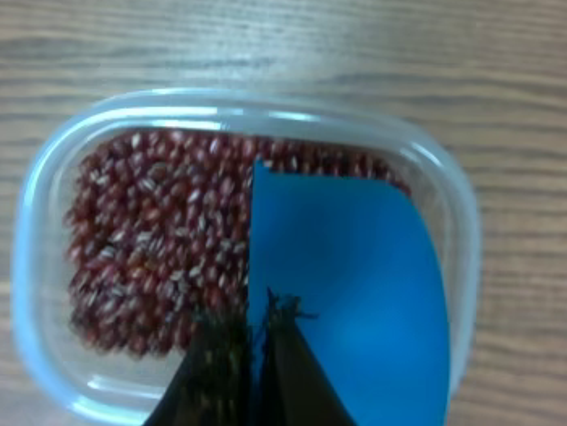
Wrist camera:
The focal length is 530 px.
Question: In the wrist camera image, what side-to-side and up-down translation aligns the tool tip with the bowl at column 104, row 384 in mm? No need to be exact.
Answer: Jog 58 mm to the left and 86 mm down.

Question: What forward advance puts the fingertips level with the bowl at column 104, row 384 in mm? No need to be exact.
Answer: Close to 64 mm.

